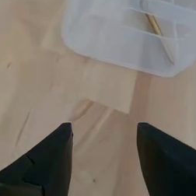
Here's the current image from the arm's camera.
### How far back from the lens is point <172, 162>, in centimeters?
7.6 centimeters

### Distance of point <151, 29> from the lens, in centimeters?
27.6 centimeters

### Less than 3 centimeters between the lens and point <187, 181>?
No

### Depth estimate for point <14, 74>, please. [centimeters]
20.4 centimeters

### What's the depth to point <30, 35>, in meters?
0.227 meters

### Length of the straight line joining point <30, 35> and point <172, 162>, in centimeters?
18.9 centimeters

